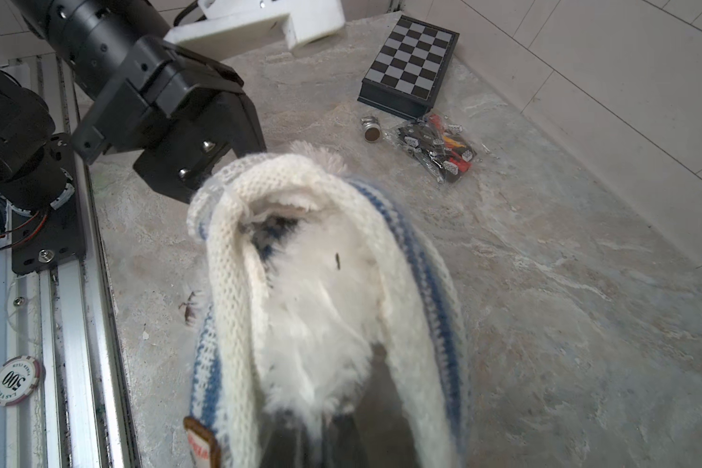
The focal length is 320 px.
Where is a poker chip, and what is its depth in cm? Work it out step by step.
Pixel: (17, 378)
Edges: (1, 367), (29, 395)
Apparent size = √((29 − 1)² + (395 − 367)²) = 40 px
True size ≈ 3.9 cm
Depth = focal length × true size ÷ apparent size = 320 × 3.9 ÷ 40 = 31.2 cm
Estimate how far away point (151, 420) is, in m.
0.302
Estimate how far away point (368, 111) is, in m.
0.560
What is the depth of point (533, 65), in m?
0.577
